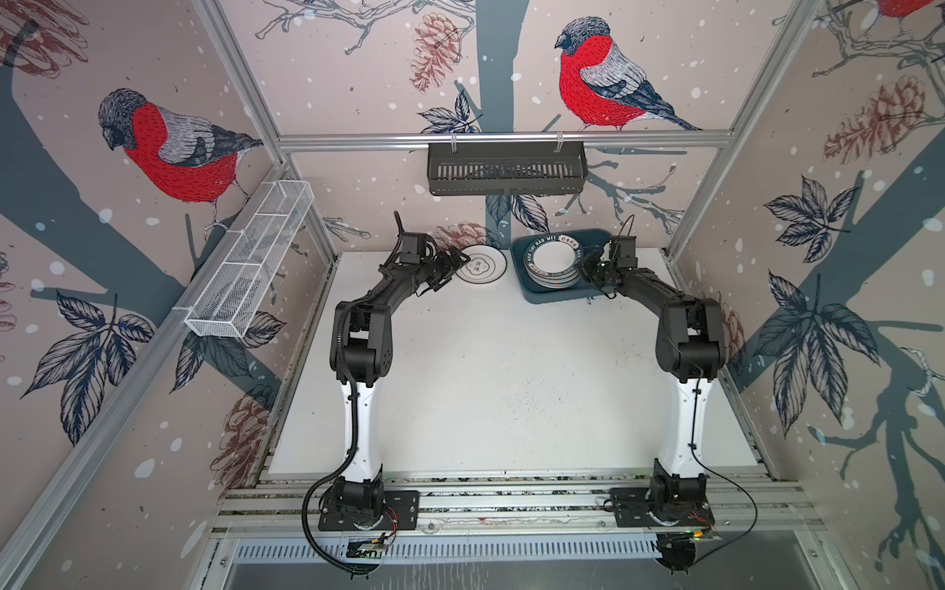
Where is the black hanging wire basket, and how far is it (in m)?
(483, 169), 1.075 m
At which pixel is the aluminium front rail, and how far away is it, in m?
(453, 505), 0.756 m
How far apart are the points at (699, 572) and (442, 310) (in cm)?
81.2
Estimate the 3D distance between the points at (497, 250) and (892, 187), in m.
0.887
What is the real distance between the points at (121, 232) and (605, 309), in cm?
108.6
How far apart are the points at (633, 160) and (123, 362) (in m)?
1.187
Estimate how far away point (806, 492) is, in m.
0.763
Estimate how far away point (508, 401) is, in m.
0.894
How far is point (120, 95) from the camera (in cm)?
56.9
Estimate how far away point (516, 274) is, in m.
1.098
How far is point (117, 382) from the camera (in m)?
0.551
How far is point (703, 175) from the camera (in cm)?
103.9
